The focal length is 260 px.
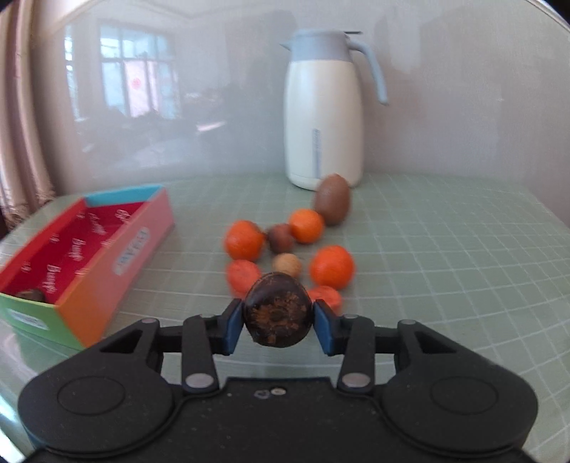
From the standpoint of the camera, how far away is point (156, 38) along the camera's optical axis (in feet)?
1.298

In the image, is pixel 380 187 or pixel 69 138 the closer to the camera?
pixel 380 187

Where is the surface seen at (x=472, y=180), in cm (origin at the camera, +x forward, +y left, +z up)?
(44.6, -41.4, 13.0)

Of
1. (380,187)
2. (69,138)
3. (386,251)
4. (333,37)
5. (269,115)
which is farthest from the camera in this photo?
(69,138)

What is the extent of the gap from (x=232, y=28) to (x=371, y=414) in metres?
0.572

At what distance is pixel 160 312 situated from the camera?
214 mm

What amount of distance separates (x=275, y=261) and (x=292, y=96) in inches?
10.71

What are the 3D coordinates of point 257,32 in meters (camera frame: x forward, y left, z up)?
(0.387, 0.041, 0.396)

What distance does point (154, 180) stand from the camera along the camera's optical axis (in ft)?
1.868

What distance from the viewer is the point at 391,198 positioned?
0.379 meters

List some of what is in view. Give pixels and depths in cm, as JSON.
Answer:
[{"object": "walnut", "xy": [287, 265], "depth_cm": 23.2}, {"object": "dark brown round fruit", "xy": [277, 313], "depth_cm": 11.1}, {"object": "kiwi", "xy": [332, 199], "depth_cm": 29.7}, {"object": "small brown fruit", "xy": [280, 238], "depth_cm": 26.4}]

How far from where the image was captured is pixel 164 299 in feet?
0.752

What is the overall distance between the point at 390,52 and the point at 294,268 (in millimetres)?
452

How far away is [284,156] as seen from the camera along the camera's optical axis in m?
0.512

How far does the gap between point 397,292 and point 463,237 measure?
15.1 centimetres

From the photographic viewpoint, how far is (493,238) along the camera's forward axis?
26.9cm

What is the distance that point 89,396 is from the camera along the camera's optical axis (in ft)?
0.135
